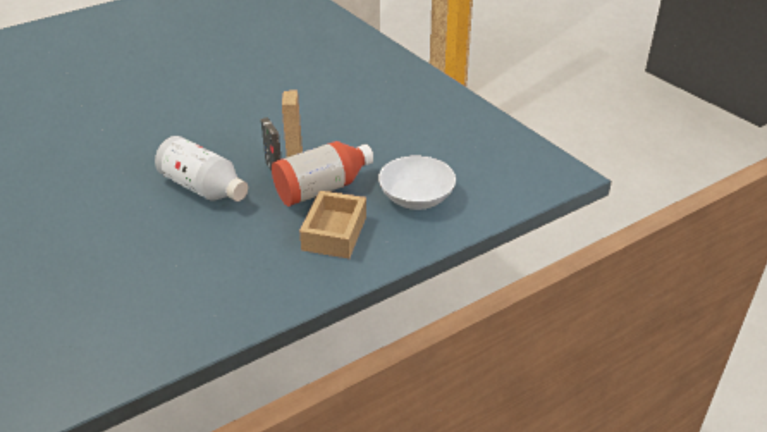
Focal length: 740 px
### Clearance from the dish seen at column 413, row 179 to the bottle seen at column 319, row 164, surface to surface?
0.023 m

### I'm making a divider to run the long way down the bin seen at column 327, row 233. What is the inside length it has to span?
0.073 m

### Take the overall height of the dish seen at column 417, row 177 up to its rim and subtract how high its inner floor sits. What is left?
0.027 m

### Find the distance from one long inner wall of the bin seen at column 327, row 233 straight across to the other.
0.050 m

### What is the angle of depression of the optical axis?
40 degrees

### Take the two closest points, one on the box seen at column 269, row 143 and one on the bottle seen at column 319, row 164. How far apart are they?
0.022 m

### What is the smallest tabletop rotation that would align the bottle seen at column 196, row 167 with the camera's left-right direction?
36 degrees

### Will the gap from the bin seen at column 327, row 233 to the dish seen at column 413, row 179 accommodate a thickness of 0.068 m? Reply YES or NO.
NO

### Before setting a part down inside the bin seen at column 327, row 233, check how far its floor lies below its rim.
0.026 m

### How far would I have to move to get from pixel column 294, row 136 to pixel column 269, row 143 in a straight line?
0.050 m

